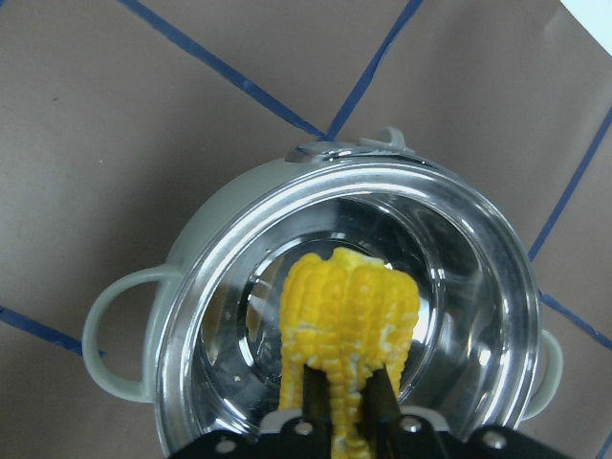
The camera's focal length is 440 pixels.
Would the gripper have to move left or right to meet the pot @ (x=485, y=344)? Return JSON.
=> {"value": "right"}
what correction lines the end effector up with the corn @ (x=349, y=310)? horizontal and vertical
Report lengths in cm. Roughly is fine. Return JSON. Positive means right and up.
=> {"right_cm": 0, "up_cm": 3}
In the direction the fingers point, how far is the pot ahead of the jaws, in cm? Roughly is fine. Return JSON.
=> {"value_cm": 15}
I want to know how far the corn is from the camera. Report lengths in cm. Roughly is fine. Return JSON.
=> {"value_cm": 15}
